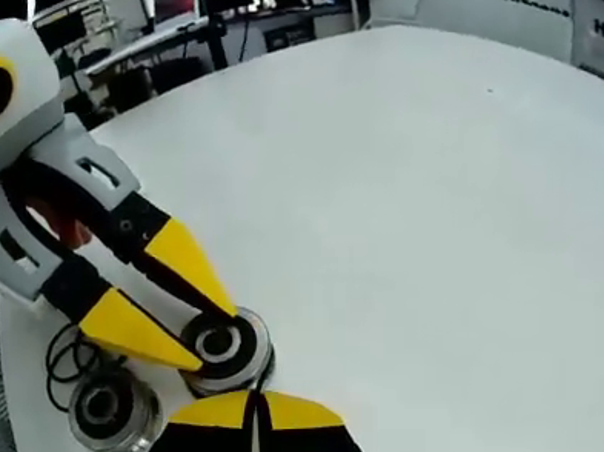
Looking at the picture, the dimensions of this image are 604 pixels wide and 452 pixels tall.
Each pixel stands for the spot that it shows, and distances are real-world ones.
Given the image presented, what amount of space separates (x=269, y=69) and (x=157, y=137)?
0.857 feet

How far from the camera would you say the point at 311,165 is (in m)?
0.26

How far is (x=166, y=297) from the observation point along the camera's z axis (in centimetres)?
17.1

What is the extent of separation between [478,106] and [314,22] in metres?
1.87

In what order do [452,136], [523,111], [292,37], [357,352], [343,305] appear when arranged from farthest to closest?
1. [292,37]
2. [523,111]
3. [452,136]
4. [343,305]
5. [357,352]

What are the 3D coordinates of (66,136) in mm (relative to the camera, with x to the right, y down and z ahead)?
(-108, -43, 119)

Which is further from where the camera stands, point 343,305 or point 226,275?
point 226,275

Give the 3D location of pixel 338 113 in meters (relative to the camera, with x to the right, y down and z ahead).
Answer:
(0.042, -0.122, 0.338)

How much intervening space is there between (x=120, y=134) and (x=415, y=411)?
1.515ft

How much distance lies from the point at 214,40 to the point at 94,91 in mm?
2734

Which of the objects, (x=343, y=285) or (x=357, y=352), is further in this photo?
(x=343, y=285)

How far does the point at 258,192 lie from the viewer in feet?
0.78

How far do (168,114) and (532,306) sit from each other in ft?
1.53

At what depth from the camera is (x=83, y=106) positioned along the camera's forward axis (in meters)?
2.44

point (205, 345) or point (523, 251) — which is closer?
point (205, 345)

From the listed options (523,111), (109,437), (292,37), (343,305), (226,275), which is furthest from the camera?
(292,37)

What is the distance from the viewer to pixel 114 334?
0.329 feet

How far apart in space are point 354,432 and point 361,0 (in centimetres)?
242.3

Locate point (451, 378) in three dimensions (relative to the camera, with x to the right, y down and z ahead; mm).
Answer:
(68, 66, 122)

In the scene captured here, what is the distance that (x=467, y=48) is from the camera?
1.953 feet

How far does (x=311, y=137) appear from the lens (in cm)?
29.7

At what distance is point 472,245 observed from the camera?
17.8 centimetres

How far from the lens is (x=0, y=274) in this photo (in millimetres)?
84
